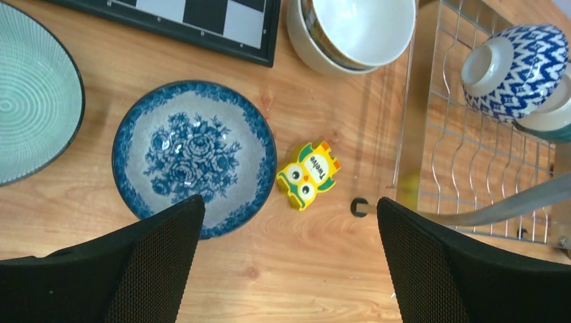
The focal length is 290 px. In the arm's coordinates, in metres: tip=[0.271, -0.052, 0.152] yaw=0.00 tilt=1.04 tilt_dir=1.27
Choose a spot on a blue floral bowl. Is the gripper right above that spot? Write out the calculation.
Blue floral bowl: pixel (195, 145)
Where the gripper would land: (228, 195)
Gap right in the picture ≈ -0.028 m
Gap up in the picture ≈ 0.044 m
Picture right, in the arm's axes = (cos(yaw), sin(yaw)) = (cos(0.00), sin(0.00)) = (1.000, 0.000)
Picture up, in the arm's axes = (-sin(yaw), cos(yaw)) = (0.000, 1.000)
Move = gap right · picture right + gap up · picture up = -0.028 · (1.000, 0.000) + 0.044 · (0.000, 1.000) = (-0.028, 0.044) m
New position = tip + move = (0.271, -0.052) + (-0.028, 0.044) = (0.243, -0.008) m
Length of the move = √((-0.028)² + 0.044²) = 0.052 m
Lined up (within 0.02 m)? 0.052 ≥ 0.02, so no
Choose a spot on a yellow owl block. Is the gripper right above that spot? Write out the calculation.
Yellow owl block: pixel (304, 180)
Where the gripper would land: (228, 195)
Gap right in the picture ≈ 0.079 m
Gap up in the picture ≈ 0.017 m
Picture right, in the arm's axes = (cos(yaw), sin(yaw)) = (cos(0.00), sin(0.00)) = (1.000, 0.000)
Picture up, in the arm's axes = (-sin(yaw), cos(yaw)) = (0.000, 1.000)
Move = gap right · picture right + gap up · picture up = 0.079 · (1.000, 0.000) + 0.017 · (0.000, 1.000) = (0.079, 0.017) m
New position = tip + move = (0.271, -0.052) + (0.079, 0.017) = (0.350, -0.035) m
Length of the move = √(0.079² + 0.017²) = 0.081 m
Lined up (within 0.02 m)? 0.081 ≥ 0.02, so no
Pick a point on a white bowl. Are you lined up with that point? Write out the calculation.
White bowl: pixel (312, 55)
Where the gripper would land: (228, 195)
Gap right in the picture ≈ 0.066 m
Gap up in the picture ≈ 0.132 m
Picture right, in the arm's axes = (cos(yaw), sin(yaw)) = (cos(0.00), sin(0.00)) = (1.000, 0.000)
Picture up, in the arm's axes = (-sin(yaw), cos(yaw)) = (0.000, 1.000)
Move = gap right · picture right + gap up · picture up = 0.066 · (1.000, 0.000) + 0.132 · (0.000, 1.000) = (0.066, 0.132) m
New position = tip + move = (0.271, -0.052) + (0.066, 0.132) = (0.337, 0.080) m
Length of the move = √(0.066² + 0.132²) = 0.148 m
Lined up (within 0.02 m)? 0.148 ≥ 0.02, so no
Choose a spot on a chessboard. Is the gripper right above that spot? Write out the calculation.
Chessboard: pixel (231, 26)
Where the gripper would land: (228, 195)
Gap right in the picture ≈ -0.005 m
Gap up in the picture ≈ 0.154 m
Picture right, in the arm's axes = (cos(yaw), sin(yaw)) = (cos(0.00), sin(0.00)) = (1.000, 0.000)
Picture up, in the arm's axes = (-sin(yaw), cos(yaw)) = (0.000, 1.000)
Move = gap right · picture right + gap up · picture up = -0.005 · (1.000, 0.000) + 0.154 · (0.000, 1.000) = (-0.005, 0.154) m
New position = tip + move = (0.271, -0.052) + (-0.005, 0.154) = (0.266, 0.102) m
Length of the move = √((-0.005)² + 0.154²) = 0.154 m
Lined up (within 0.02 m)? 0.154 ≥ 0.02, so no
